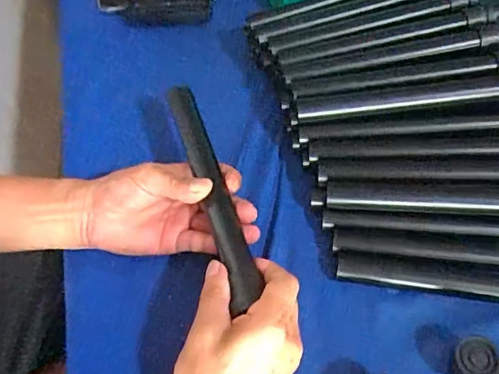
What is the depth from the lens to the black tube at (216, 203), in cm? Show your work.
Edge pixels: (182, 85), (248, 311)
True span across the view: about 20.1 cm
Span in pixels = sqrt((248 - 182)^2 + (311 - 85)^2) = 235 px
Focal length: about 490 px
Depth = focal length * true span / span in pixels = 490 * 20.1 / 235 = 41.9 cm
